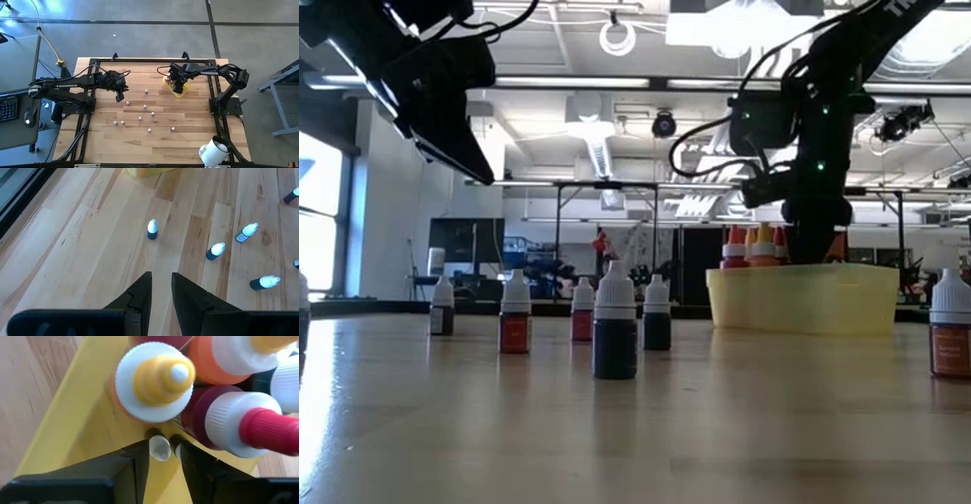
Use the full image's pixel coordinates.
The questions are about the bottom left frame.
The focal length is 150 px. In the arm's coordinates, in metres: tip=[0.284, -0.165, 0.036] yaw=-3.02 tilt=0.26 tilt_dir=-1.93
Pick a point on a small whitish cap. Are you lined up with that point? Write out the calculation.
Small whitish cap: at (159, 448)
Going straight down, the gripper lands at: (163, 441)
Error right in the image ≈ -0.004 m
Error up in the image ≈ -0.006 m
Image right, in the arm's axes = (cos(yaw), sin(yaw)) = (cos(-3.02), sin(-3.02)) = (-0.993, -0.121)
Image up, in the arm's axes = (-sin(yaw), cos(yaw)) = (0.121, -0.993)
Move = error right · image right + error up · image up = -0.004 · (-0.993, -0.121) + (-0.006) · (0.121, -0.993) = (0.003, 0.006) m
New position = tip + move = (0.284, -0.165) + (0.003, 0.006) = (0.287, -0.159) m
Length of the move = √(0.003² + 0.006²) = 0.007 m
Lined up (within 0.02 m)? 0.007 < 0.02, so yes
